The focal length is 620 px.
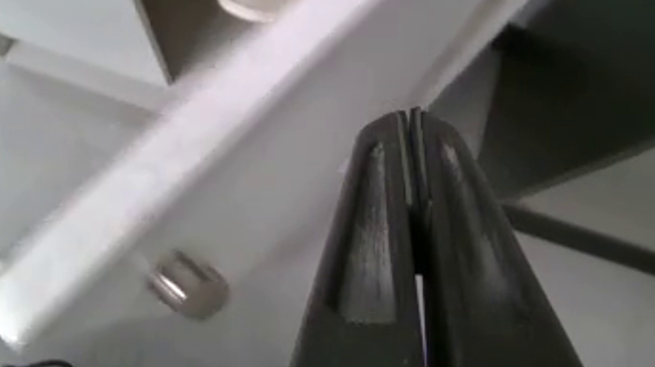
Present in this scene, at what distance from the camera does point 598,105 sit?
64.2cm

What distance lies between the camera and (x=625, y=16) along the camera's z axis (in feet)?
2.086

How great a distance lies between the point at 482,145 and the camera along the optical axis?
1.015 meters

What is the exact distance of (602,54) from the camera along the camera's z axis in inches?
26.13

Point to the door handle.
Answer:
(191, 286)

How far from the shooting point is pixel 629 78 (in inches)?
23.31

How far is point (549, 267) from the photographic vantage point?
1017mm

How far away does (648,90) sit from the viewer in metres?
0.551
